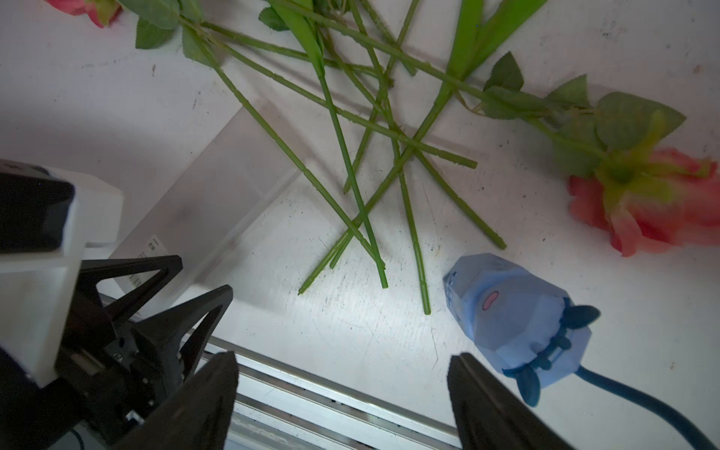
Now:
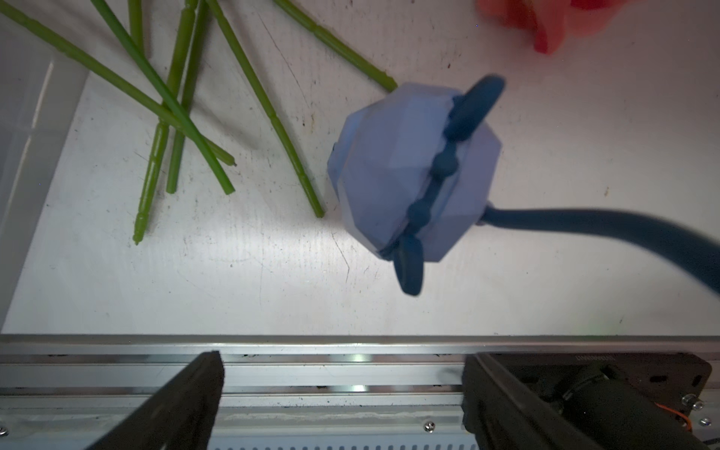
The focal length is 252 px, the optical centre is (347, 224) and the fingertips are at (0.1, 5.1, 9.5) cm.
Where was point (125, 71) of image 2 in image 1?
[333, 192]
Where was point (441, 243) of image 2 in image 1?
[549, 379]
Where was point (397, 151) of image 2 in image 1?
[532, 323]
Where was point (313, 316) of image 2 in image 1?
[399, 388]
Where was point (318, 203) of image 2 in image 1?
[428, 304]
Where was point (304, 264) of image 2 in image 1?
[403, 344]
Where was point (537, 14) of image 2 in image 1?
[615, 231]
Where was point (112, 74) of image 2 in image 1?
[326, 192]
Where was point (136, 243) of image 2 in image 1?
[298, 294]
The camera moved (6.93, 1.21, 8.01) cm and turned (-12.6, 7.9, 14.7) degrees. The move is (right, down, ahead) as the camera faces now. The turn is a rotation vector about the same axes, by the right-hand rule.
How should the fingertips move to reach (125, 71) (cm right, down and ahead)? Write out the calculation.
Same point in image 1: (333, 192)
Lens distortion: small
Without the rotation = (333, 192) rotated by (12.6, -7.9, -14.7) degrees = (280, 142)
Disparity in x = 280 - 125 = 155 px
Pixels from centre = 280 - 347 = -67 px
Depth = (focal length · move right - pixels from centre · move ahead) / disparity = (252 · 6.93 - (-67) · 8.01) / 155 = (1746.36 - (-536.67)) / 155 = 2283.03 / 155 = 14.7 cm
Right of the camera ≈ -13.0 cm
Down from the camera ≈ -8.3 cm
Offset = (right, down, depth) - fingertips = (-13.0, -8.3, 14.7) - (0.1, 5.1, 9.5) = (-13.1, -13.4, 5.2) cm
Would closing now pinch that exact spot? no
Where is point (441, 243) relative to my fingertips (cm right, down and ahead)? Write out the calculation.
Same point in image 1: (549, 379)
Lens distortion: small
Without the rotation = (549, 379) rotated by (12.6, -7.9, -14.7) degrees = (505, 260)
Disparity in x = 505 - 441 = 64 px
Pixels from centre = 505 - 347 = 158 px
Depth = (focal length · move right - pixels from centre · move ahead) / disparity = (252 · 6.93 - 158 · 8.01) / 64 = (1746.36 - 1265.58) / 64 = 480.78 / 64 = 7.5 cm
Right of the camera = (x - centre x) · depth / focal length = (441 - 347) · 7.5 / 252 = 2.8 cm
Down from the camera = (y - centre y) · depth / focal length = (243 - 224) · 7.5 / 252 = 0.6 cm
Offset = (right, down, depth) - fingertips = (2.8, 0.6, 7.5) - (0.1, 5.1, 9.5) = (2.7, -4.5, -2.0) cm
Would closing now pinch that exact spot? no
